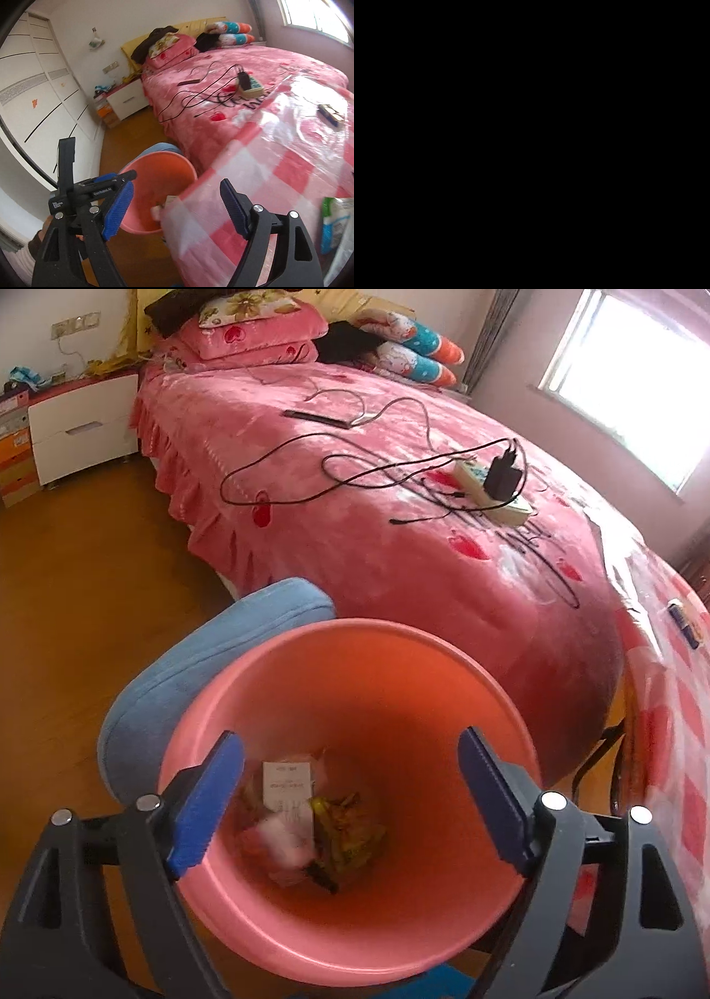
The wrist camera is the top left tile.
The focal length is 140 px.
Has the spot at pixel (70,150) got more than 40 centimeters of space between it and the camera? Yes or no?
No

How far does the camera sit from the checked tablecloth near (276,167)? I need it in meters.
Depth: 0.148 meters.

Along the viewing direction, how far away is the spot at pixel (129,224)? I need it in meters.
It's roughly 0.260 meters from the lens.

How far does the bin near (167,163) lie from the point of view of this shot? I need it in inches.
Estimated at 14.2 inches.

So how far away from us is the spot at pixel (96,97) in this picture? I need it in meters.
1.512 meters.

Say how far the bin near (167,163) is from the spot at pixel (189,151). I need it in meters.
~0.157 meters

